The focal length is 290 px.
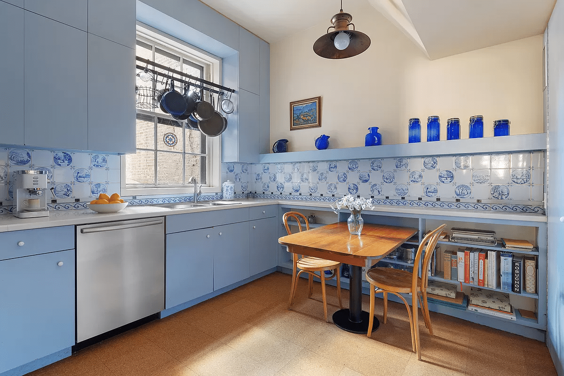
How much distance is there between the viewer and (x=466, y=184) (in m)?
2.70

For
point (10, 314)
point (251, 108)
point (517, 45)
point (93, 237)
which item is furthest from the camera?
point (251, 108)

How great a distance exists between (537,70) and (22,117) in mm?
3908

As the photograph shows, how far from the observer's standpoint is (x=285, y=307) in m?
2.73

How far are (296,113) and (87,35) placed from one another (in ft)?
7.77

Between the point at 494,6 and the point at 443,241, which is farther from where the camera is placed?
the point at 443,241

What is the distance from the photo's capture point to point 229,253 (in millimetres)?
3029

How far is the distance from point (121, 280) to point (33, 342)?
57 centimetres

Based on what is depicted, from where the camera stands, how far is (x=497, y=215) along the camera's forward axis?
89.7 inches

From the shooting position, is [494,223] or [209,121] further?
[209,121]

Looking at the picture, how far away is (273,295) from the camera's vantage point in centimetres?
302

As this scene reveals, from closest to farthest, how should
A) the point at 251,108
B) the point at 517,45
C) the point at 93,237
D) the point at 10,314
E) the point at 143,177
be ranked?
the point at 10,314, the point at 93,237, the point at 517,45, the point at 143,177, the point at 251,108

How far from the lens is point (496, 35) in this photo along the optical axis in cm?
238

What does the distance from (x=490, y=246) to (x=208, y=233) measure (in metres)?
2.41

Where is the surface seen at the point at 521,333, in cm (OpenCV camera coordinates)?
(185, 112, 225)

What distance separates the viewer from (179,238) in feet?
8.39

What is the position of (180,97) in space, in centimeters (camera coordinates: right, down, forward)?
(-104, -94, 302)

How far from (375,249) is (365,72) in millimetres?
2274

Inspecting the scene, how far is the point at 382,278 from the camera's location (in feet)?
7.20

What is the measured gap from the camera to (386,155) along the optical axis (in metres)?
2.93

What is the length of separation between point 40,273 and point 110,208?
59 cm

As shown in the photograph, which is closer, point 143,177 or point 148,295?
point 148,295

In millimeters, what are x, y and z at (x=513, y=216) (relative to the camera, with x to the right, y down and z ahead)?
(1752, 215, 2209)
